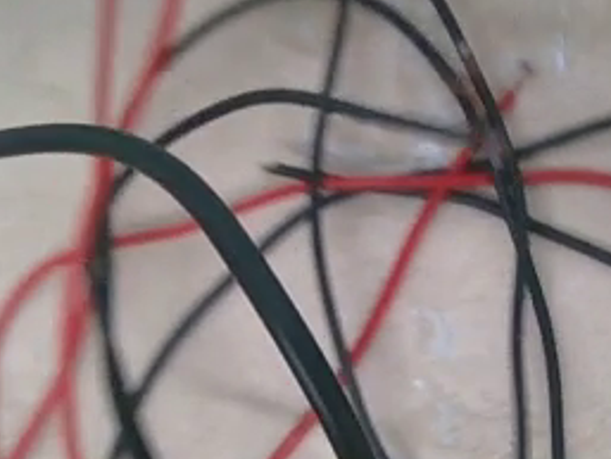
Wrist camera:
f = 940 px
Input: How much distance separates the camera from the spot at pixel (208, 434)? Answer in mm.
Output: Maybe 251 mm.
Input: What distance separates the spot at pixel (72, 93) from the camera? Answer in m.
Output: 0.277 m, roughly.
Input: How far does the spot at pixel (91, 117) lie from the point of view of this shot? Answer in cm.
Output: Around 27.4 cm.
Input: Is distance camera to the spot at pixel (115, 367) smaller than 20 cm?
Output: Nope
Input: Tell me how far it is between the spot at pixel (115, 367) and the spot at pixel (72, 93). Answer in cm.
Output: ~8.0 cm
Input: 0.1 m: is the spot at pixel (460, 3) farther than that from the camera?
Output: Yep
